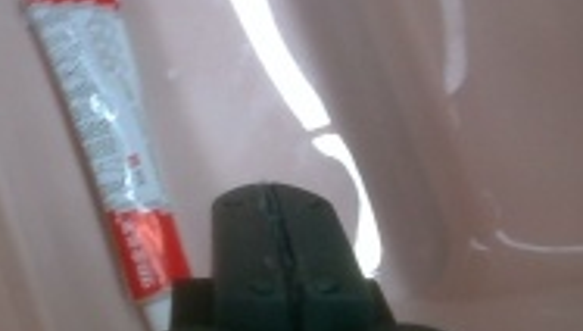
Does point column 285, row 223 lie farther from the camera than the red-and-white tube @ column 104, row 138? nope
What's the as-the-crow-flies distance from the red-and-white tube @ column 104, row 138 to point column 319, row 273? Roughly is fine. 15 centimetres
Which is nearer to the camera, would you say: point column 294, row 238 or point column 409, row 113? point column 294, row 238
What distance is point column 319, row 273 from the camera at? Roughly is fine. 8 centimetres
Would point column 113, row 276 be more than 50 centimetres from the camera in this shot? nope
What's the range from the camera to point column 126, row 207? Roughly is fine. 22 centimetres
Looking at this photo, what's the depth of point column 269, row 54? Roughly is fine. 24 centimetres
From point column 285, row 223, how far is point column 126, row 207? Roughly is fine. 13 centimetres
